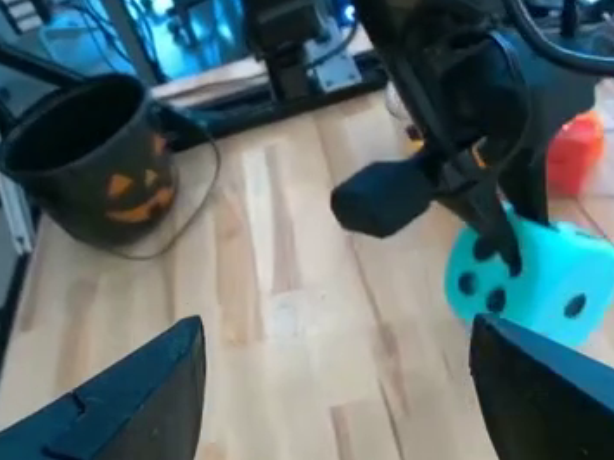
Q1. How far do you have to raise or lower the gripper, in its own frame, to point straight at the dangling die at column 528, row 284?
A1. down: 3.3 in

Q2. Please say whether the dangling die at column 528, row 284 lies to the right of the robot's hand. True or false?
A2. true

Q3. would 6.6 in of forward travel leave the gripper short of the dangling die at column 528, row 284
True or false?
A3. true

